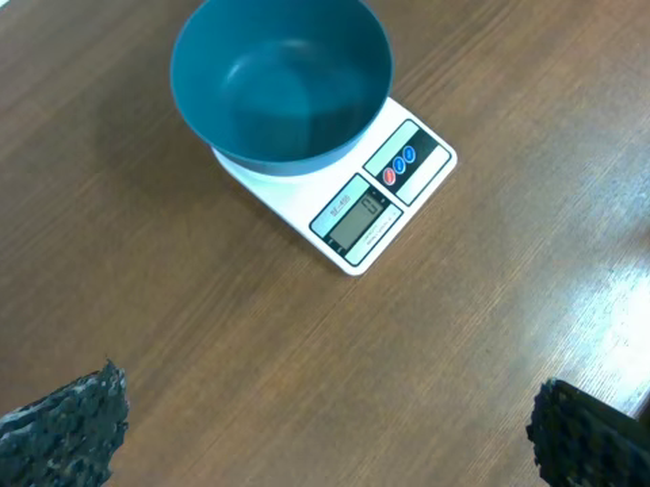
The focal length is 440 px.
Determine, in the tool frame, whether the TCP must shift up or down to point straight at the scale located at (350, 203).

down

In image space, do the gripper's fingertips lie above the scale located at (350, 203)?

no

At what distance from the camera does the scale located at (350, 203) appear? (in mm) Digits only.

389

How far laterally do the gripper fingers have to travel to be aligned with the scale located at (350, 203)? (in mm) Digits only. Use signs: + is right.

11

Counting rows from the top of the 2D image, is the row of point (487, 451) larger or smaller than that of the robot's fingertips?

larger

